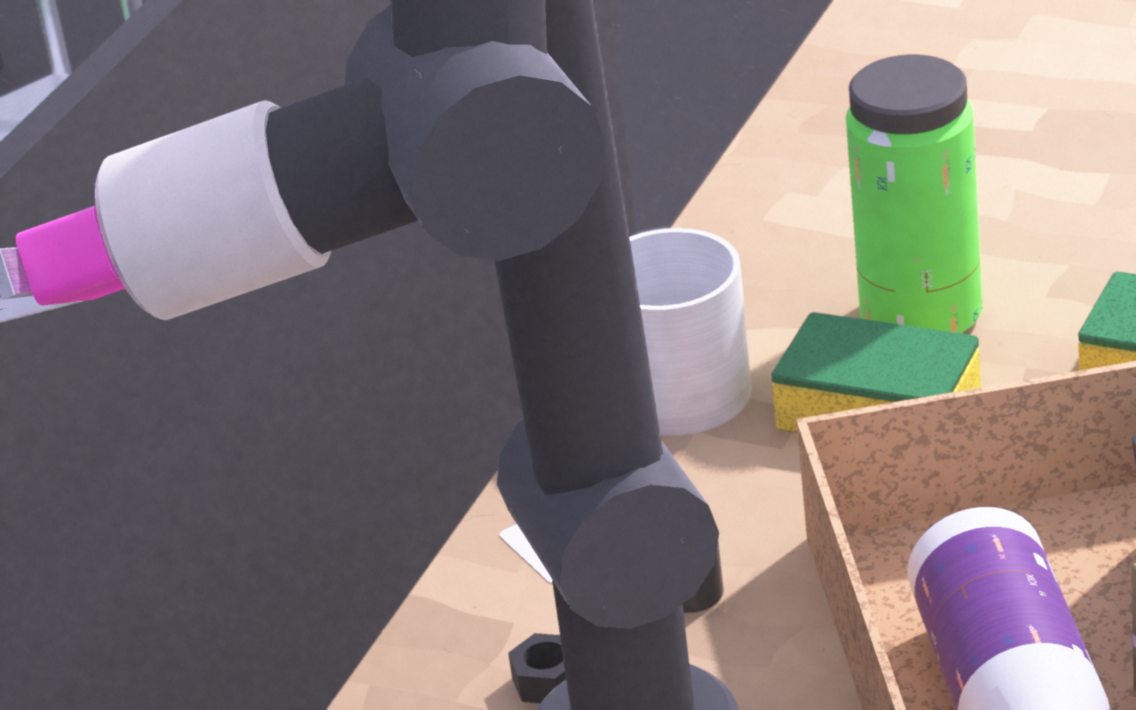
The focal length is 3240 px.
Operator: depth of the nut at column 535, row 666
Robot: Roughly 1.58 meters.
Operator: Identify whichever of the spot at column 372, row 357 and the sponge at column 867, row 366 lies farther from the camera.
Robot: The spot at column 372, row 357.
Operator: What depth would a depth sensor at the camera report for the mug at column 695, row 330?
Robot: Roughly 1.69 meters.
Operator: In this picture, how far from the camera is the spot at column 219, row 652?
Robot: Roughly 1.90 meters.
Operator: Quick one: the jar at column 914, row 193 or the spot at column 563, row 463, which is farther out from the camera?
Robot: The jar at column 914, row 193.
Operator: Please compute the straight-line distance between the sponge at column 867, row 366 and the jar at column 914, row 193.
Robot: Roughly 0.10 meters.
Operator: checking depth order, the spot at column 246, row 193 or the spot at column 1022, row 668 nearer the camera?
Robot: The spot at column 246, row 193.
